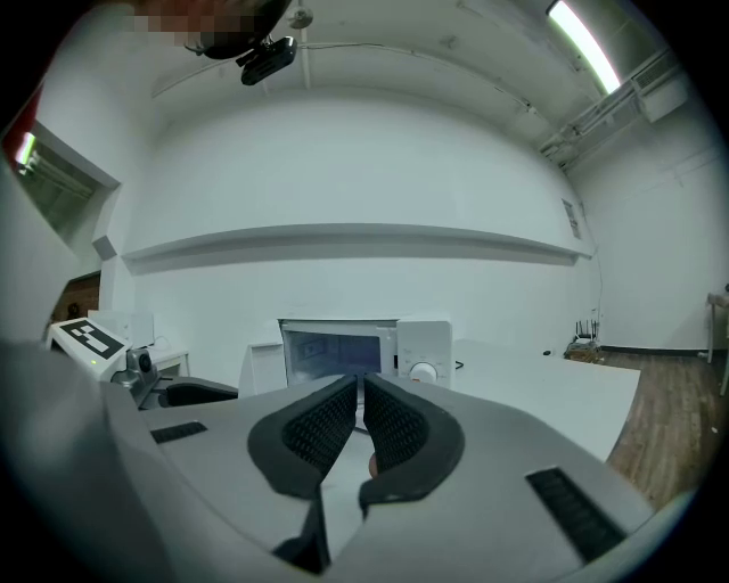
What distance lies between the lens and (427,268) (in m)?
1.101

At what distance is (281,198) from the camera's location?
87.6cm

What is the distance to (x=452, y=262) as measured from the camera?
113.2 cm

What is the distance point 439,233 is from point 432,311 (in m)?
0.521

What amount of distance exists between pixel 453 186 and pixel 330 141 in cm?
91.2

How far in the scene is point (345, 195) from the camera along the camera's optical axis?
0.924 m

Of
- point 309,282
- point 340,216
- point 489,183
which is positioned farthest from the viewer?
point 489,183

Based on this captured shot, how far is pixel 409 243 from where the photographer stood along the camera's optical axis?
1.104 metres

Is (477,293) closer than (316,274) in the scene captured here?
No

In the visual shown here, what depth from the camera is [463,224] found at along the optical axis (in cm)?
100.2

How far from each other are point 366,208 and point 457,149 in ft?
3.479

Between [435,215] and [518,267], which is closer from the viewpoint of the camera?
[435,215]

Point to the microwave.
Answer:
(354, 347)

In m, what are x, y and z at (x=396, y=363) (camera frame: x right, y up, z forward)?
(0.058, -0.129, 0.280)

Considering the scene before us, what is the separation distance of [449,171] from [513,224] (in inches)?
26.42

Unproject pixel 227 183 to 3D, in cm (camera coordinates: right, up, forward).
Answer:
(-88.0, 68.1, 84.1)

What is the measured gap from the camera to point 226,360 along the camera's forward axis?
88.1 centimetres

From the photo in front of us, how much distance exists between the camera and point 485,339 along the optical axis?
111.1cm
